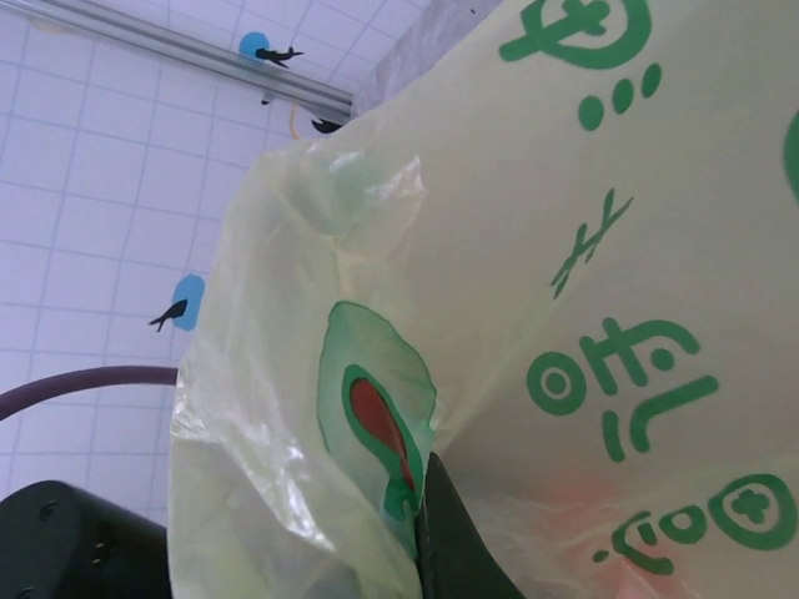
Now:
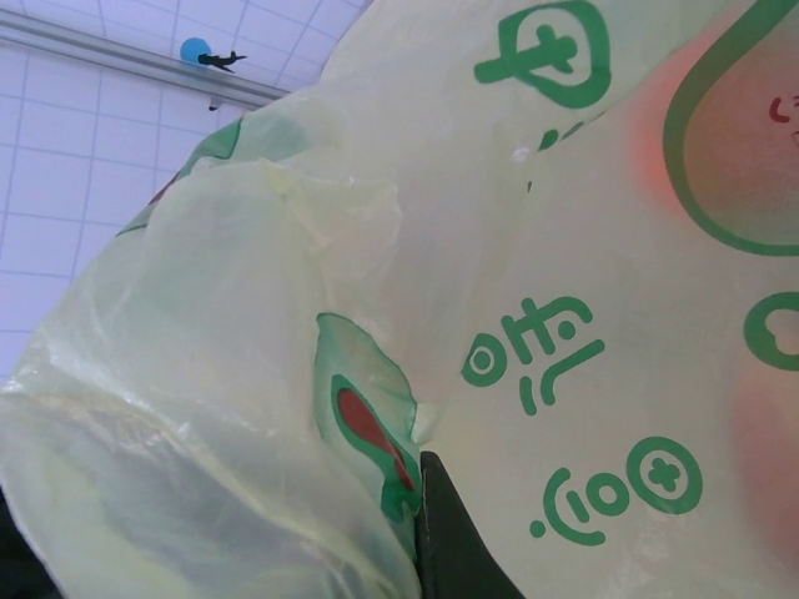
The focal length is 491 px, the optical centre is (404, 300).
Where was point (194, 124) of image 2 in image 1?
[246, 116]
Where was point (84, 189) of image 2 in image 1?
[138, 174]
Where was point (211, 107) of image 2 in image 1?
[264, 101]
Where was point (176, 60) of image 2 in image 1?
[234, 53]
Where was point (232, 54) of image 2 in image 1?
[290, 50]
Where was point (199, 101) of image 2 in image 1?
[252, 95]
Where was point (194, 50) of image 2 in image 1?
[253, 44]
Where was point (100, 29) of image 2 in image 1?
[165, 19]
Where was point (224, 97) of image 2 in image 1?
[276, 92]
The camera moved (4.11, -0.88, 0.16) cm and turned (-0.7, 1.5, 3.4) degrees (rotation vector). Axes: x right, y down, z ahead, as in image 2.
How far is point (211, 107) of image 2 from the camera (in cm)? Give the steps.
In image 1: (264, 101)
Lens distortion: small
Corrected for the turn = (264, 101) rotated by (0.7, -1.5, -3.4) degrees = (237, 101)
Parallax in x = 237 − 211 = 26 px
Pixels from centre = 237 − 404 = -167 px
Depth = (focal length × move right − pixels from centre × move ahead) / parallax = (491 × 4.11 − (-167) × 0.16) / 26 = (2018.01 − (-26.72)) / 26 = 2044.73 / 26 = 78.6 cm
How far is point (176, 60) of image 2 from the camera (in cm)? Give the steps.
In image 1: (234, 53)
Lens distortion: small
Corrected for the turn = (234, 53) rotated by (0.7, -1.5, -3.4) degrees = (204, 54)
Parallax in x = 204 − 176 = 28 px
Pixels from centre = 204 − 404 = -200 px
Depth = (focal length × move right − pixels from centre × move ahead) / parallax = (491 × 4.11 − (-200) × 0.16) / 28 = (2018.01 − (-32)) / 28 = 2050.01 / 28 = 73.2 cm
